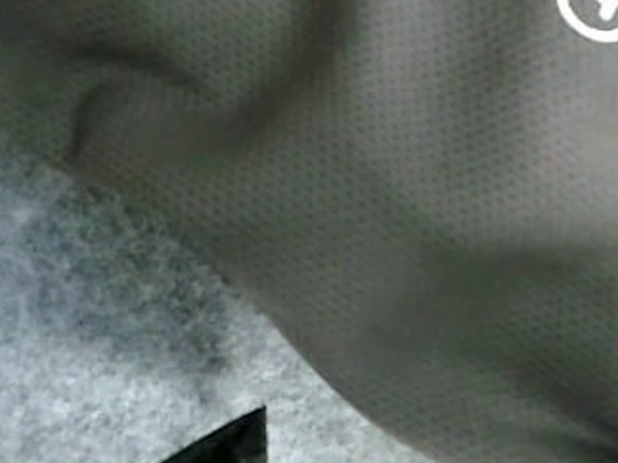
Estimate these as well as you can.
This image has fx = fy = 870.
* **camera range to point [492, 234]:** 4.4 in
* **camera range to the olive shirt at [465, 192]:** 4.4 in
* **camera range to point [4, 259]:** 4.9 in
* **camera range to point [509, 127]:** 4.4 in
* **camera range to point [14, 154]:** 4.9 in
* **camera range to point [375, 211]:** 4.4 in
